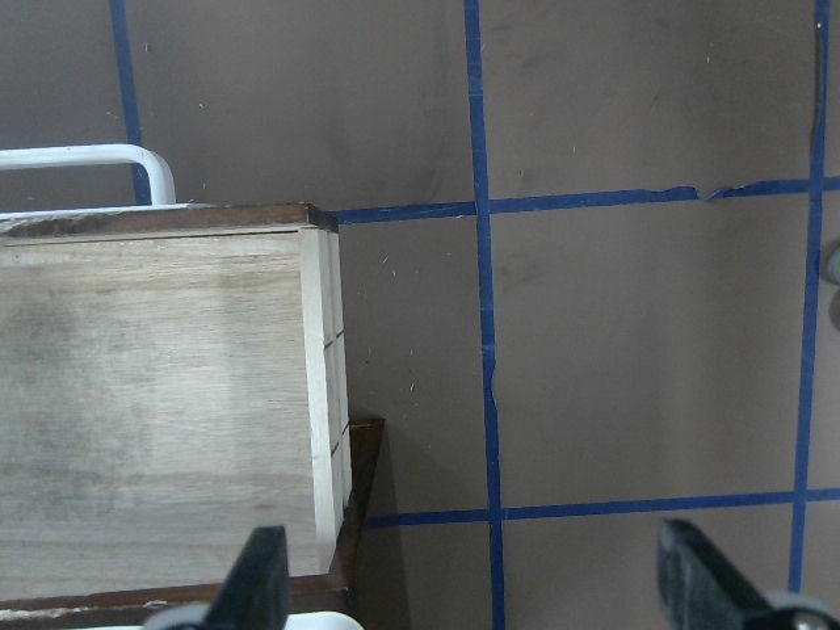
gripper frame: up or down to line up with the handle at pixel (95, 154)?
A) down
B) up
B) up

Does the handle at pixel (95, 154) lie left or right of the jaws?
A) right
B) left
B) left

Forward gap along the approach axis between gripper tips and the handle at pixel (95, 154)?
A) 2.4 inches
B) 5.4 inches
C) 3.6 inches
B) 5.4 inches

